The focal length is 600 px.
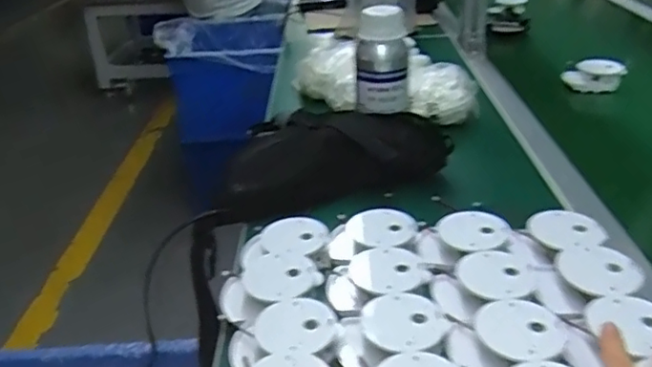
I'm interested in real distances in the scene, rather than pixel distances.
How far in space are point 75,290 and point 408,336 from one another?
1.446 m

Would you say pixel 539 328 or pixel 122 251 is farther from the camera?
pixel 122 251

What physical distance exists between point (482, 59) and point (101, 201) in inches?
61.04

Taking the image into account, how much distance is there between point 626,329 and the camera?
0.450m

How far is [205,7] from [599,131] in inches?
71.53

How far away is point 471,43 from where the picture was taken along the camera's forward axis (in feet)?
3.717

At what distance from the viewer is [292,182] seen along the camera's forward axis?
66.1cm

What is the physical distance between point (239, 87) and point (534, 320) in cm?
155.0

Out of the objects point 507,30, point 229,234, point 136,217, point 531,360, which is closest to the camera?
point 531,360

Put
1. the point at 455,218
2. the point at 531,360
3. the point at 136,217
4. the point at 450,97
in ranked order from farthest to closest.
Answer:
1. the point at 136,217
2. the point at 450,97
3. the point at 455,218
4. the point at 531,360

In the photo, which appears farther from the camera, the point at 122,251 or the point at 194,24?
the point at 194,24

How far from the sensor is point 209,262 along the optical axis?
0.654 metres

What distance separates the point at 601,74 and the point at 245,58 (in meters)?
1.055

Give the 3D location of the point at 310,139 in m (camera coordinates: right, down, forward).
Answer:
(-0.017, -0.050, 0.666)

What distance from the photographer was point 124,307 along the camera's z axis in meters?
1.689

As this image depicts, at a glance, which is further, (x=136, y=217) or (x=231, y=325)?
(x=136, y=217)

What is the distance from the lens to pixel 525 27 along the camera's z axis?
122.8 centimetres

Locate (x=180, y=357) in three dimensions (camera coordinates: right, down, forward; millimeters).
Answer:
(-173, 208, 710)

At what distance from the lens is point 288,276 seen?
0.513 meters

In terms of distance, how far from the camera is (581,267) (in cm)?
51.2

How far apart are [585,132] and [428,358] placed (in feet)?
2.103

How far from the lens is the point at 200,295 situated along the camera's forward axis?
66.9cm

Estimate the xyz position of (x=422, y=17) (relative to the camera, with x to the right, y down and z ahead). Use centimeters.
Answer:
(22.6, -38.9, 140.5)
